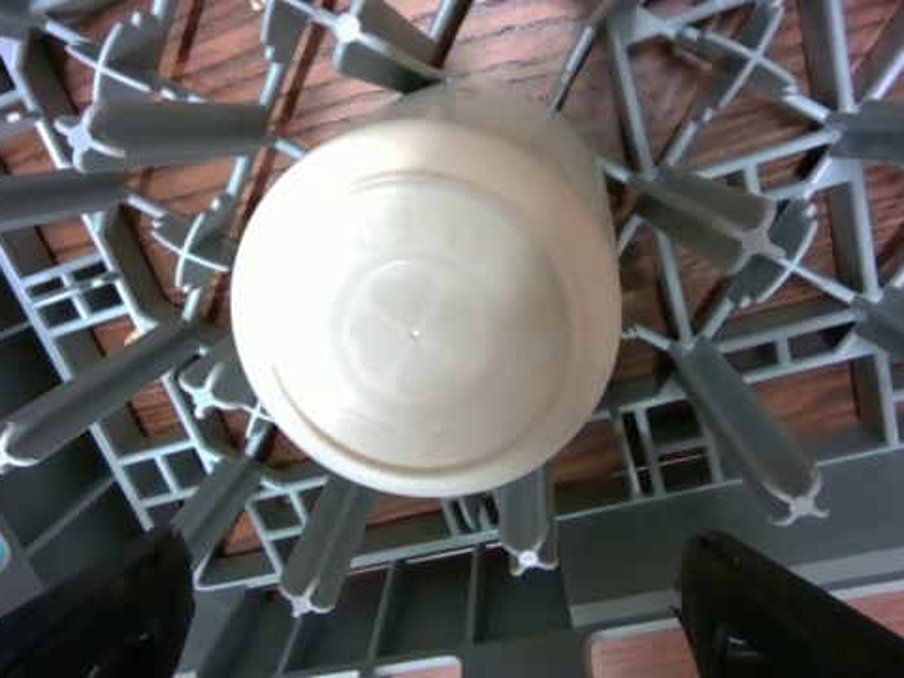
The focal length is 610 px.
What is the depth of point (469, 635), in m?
0.18
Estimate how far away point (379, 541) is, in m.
0.23
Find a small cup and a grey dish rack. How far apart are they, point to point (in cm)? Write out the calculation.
Small cup: pixel (424, 309), depth ~ 8.1 cm
Grey dish rack: pixel (8, 208), depth ~ 14.4 cm
Offset in the image plane ~ 10.4 cm
Depth offset = 14.4 - 8.1 = 6.3 cm
Total distance = sqrt(offset in the image plane**2 + depth offset**2) = sqrt(10.4**2 + 6.3**2) = 12.2 cm
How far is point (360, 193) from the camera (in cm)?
7.8
